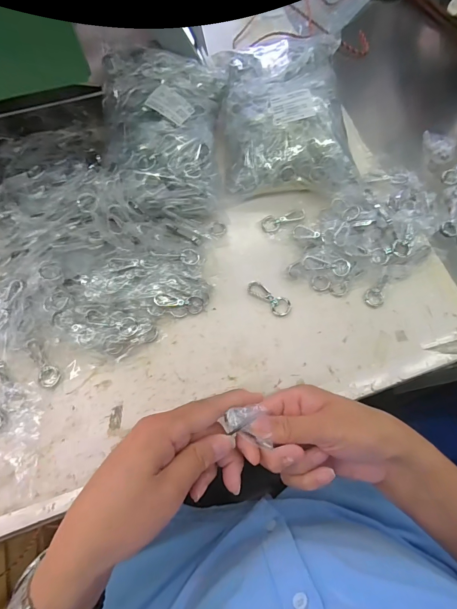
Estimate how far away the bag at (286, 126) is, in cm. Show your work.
Opposite edges: (277, 38), (291, 189)
Actual size ≈ 19.9 cm
Size in the image = sqrt((291 - 277)^2 + (189 - 38)^2) = 152 px
Focal length ≈ 340 px
Distance from the camera = focal length * actual size / size in the image = 340 * 19.9 / 152 = 44.5 cm
